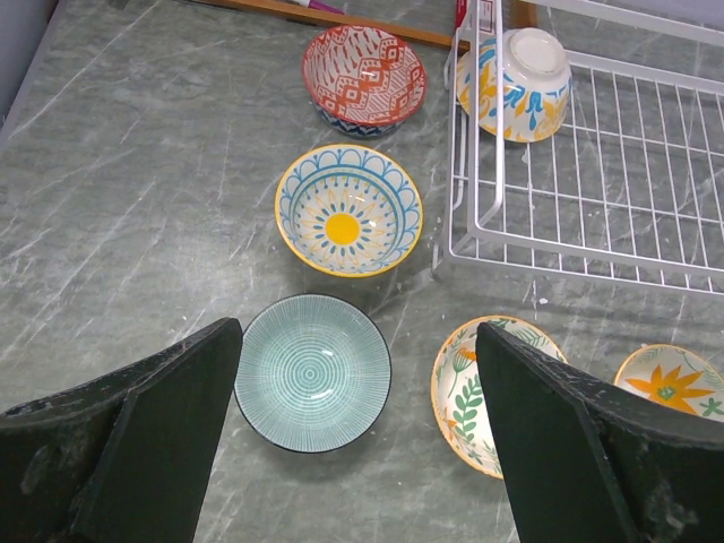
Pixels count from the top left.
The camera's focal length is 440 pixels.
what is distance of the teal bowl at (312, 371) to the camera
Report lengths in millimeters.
358 millimeters
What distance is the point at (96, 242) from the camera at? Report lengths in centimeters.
37.7 centimeters
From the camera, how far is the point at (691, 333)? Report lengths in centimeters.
44.9 centimeters
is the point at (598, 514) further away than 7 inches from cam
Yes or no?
No
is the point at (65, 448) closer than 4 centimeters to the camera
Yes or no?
No
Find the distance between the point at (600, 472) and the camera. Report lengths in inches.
2.8 inches
